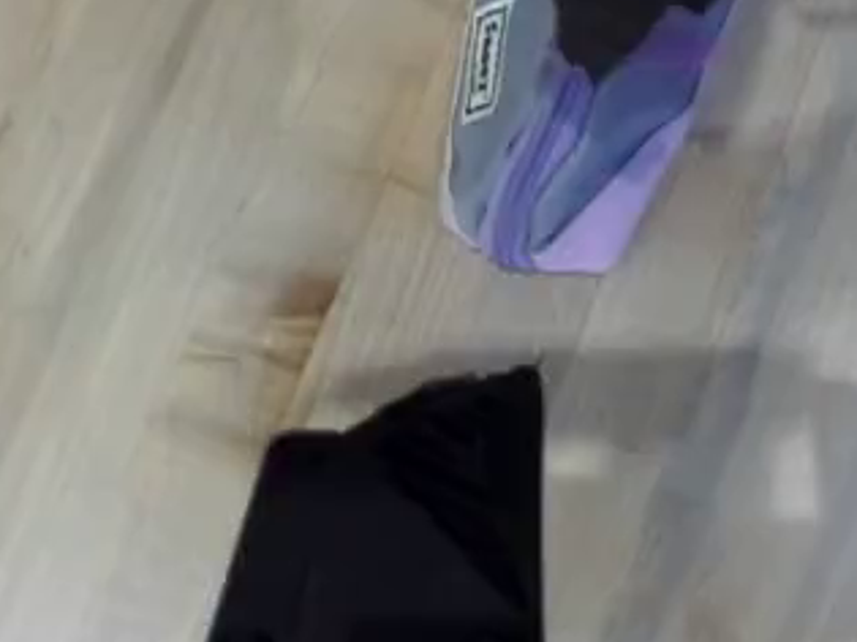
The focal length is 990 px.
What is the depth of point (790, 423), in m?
0.365
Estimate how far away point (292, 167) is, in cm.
38.0
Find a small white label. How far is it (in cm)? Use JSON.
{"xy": [482, 77], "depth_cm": 32.5}
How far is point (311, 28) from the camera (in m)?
0.387
